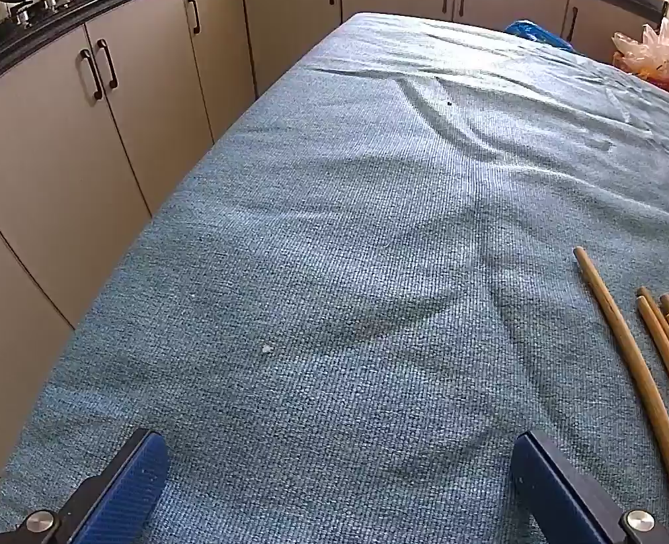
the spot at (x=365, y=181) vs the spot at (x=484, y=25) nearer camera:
spot at (x=365, y=181)
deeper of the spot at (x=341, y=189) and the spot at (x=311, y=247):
spot at (x=341, y=189)
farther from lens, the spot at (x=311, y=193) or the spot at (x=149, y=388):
spot at (x=311, y=193)
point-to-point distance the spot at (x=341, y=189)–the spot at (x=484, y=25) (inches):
50.9
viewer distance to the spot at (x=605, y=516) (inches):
2.3
